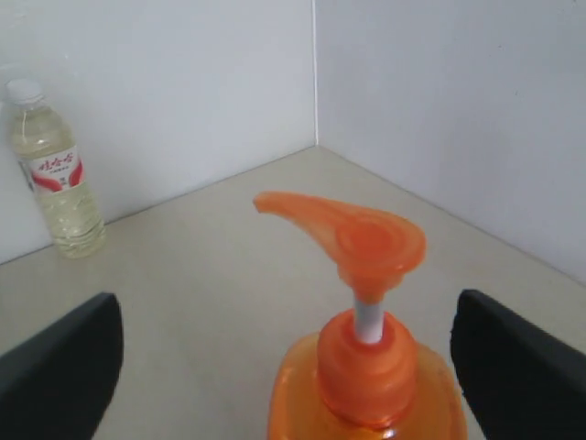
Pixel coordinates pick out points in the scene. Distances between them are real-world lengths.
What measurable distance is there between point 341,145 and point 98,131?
372 millimetres

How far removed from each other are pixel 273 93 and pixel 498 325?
0.636 metres

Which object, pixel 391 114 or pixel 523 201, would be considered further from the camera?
pixel 391 114

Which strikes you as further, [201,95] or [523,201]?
[201,95]

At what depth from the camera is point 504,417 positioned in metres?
0.097

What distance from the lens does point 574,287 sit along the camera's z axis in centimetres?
47.3

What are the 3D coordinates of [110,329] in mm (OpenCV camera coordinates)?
(-44, 31, 110)

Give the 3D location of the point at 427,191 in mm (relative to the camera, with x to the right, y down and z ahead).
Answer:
(187, -14, 625)

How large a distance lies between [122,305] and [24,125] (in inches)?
8.77

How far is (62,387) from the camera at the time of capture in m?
0.090

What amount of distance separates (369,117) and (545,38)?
278 mm

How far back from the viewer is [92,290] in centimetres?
52.3

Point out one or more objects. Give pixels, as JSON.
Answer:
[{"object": "clear water bottle", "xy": [50, 169]}]

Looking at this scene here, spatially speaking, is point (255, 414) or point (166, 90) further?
point (166, 90)

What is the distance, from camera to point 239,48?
635 millimetres

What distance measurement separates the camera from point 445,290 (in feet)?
1.581

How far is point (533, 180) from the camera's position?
484 mm

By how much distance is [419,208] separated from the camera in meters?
0.611
